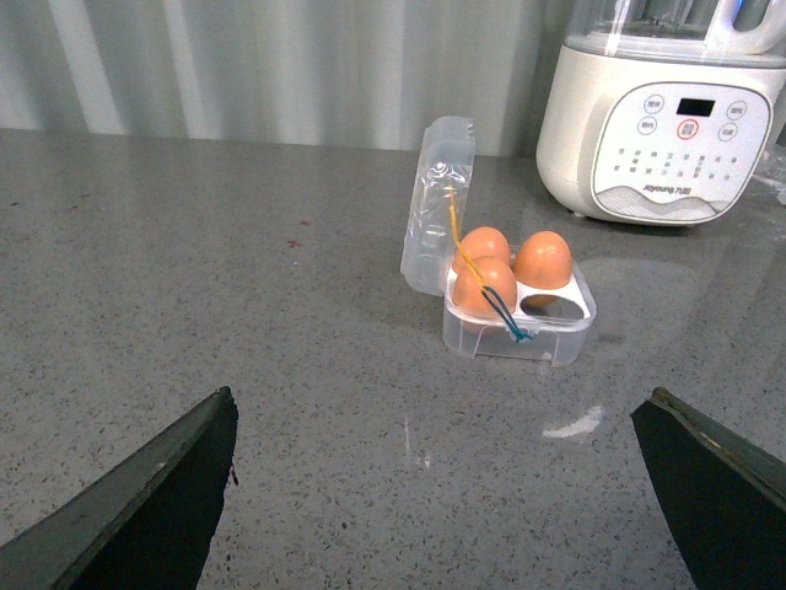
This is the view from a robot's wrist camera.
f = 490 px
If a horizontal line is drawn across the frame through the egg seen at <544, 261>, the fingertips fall below it.
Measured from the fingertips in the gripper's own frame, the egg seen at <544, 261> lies 10 centimetres right, 8 centimetres down and 24 centimetres forward.
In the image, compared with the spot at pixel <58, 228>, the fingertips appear lower.
